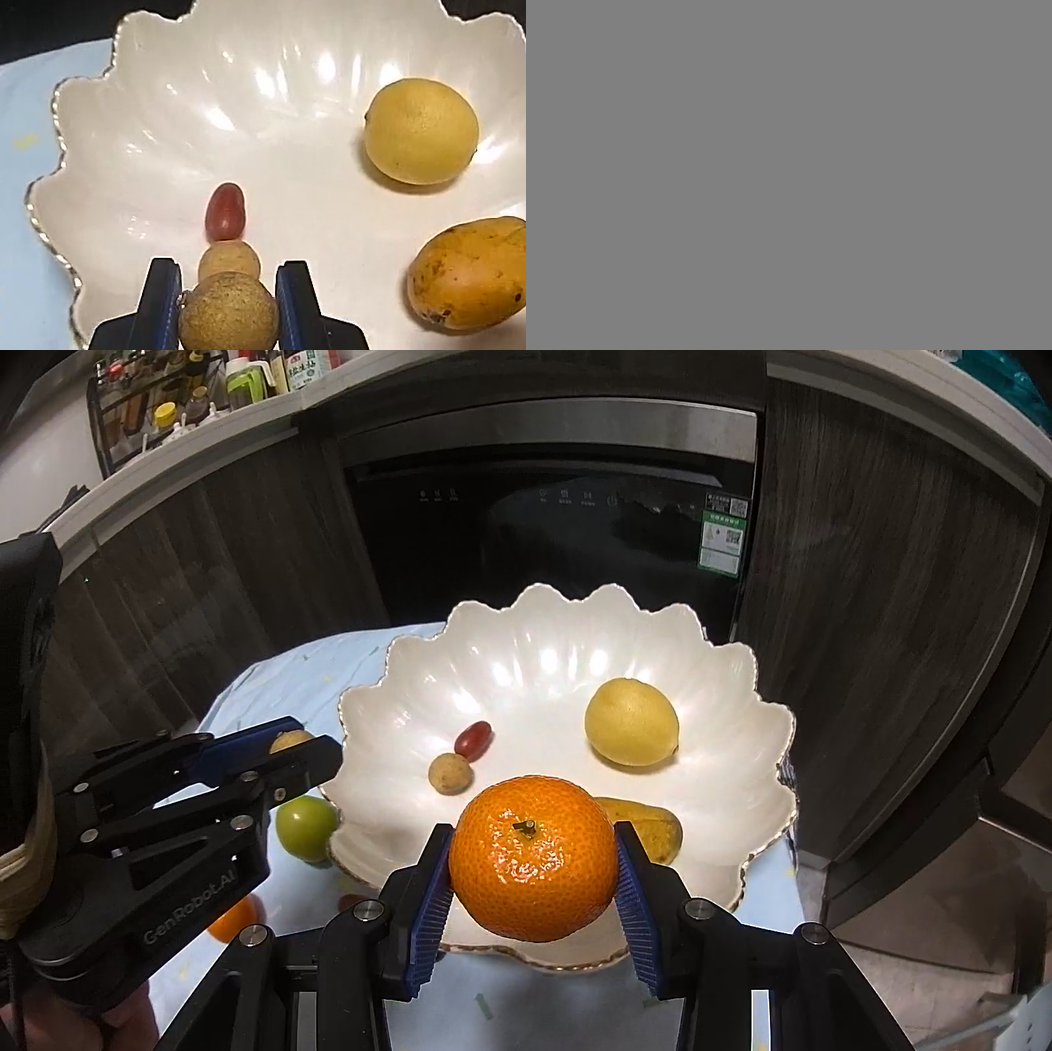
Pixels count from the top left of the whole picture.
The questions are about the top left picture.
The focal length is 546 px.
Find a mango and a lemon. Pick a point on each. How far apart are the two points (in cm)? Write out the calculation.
Mango: at (479, 276), depth ≈ 20.8 cm
Lemon: at (421, 132), depth ≈ 25.3 cm
Gap across the image ≈ 6.2 cm
Depth gap = 25.3 − 20.8 = 4.5 cm
Total distance = √(gap across the image² + depth gap²) = √(6.2² + 4.5²) = 7.7 cm
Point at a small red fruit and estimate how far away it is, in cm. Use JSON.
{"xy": [226, 211], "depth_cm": 25.4}
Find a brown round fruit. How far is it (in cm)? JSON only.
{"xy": [229, 323], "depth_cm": 10.4}
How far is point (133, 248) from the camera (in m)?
0.240
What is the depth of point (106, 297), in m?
0.196
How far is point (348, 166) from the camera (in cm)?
29.5
